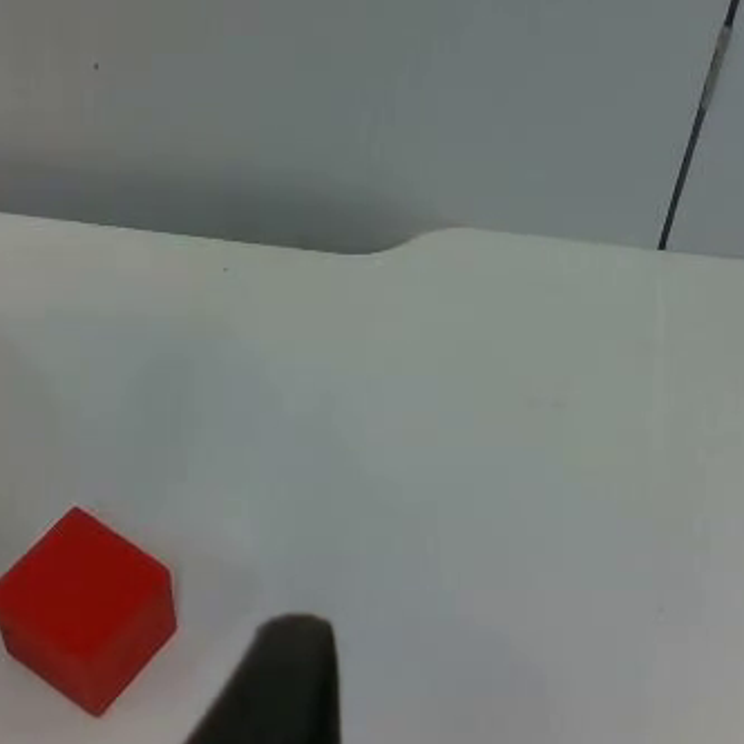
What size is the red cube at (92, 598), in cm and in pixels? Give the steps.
True size ≈ 6.3 cm
Endpoints: (31, 668), (138, 548)
Apparent size = √((138 - 31)² + (668 - 548)²) = 161 px
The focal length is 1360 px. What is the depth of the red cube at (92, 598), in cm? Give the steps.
Depth = focal length × true size / apparent size = 1360 × 6.3 / 161 = 53.2 cm
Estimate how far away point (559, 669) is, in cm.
55.6
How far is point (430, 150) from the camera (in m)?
0.681
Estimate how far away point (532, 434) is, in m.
0.635
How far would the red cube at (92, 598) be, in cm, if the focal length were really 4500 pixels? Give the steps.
Depth = focal length × true size / apparent size = 4500 × 6.3 / 161 = 176.1 cm
